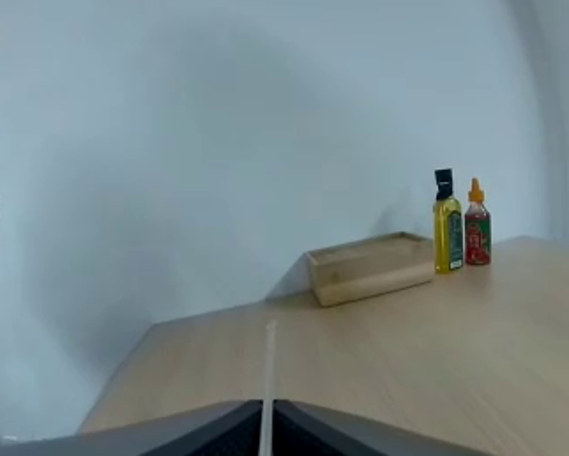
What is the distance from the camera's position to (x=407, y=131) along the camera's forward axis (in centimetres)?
55.7

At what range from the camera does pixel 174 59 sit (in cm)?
47.8

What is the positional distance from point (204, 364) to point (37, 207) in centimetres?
50.9

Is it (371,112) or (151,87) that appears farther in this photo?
(371,112)

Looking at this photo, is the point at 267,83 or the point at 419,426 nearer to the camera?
the point at 419,426

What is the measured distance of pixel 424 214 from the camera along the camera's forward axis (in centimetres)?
58.2

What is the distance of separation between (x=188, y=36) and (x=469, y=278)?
722 mm

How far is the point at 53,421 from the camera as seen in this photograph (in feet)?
1.622

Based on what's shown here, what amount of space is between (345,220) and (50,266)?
0.664m

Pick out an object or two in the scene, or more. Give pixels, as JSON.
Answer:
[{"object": "card", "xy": [265, 391]}]

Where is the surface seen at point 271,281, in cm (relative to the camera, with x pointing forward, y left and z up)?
(54.9, 2.7, -11.2)

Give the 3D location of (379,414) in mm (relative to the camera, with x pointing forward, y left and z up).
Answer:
(213, -95, -176)

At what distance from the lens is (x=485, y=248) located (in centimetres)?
48.6

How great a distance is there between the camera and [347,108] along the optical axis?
1.756 feet

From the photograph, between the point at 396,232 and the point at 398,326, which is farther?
the point at 396,232

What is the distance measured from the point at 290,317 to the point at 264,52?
515 millimetres

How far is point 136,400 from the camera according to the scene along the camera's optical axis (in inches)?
11.01

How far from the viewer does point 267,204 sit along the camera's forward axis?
532 millimetres
